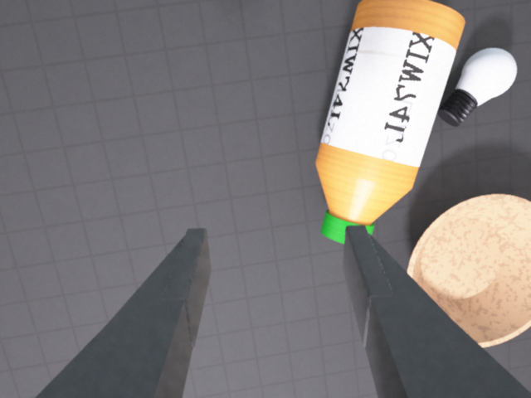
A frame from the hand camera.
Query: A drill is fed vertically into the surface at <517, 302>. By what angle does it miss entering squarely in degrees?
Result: 55
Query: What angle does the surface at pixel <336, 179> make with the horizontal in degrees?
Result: 57
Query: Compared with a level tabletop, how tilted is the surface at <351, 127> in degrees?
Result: 46
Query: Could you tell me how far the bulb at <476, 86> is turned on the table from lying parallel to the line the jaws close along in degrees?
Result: 48
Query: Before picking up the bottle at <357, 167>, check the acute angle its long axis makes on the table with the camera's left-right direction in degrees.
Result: 76
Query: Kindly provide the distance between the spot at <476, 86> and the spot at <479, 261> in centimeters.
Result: 12
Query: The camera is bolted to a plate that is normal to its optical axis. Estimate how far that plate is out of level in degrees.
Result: 13
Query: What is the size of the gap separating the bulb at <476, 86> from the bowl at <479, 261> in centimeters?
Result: 4
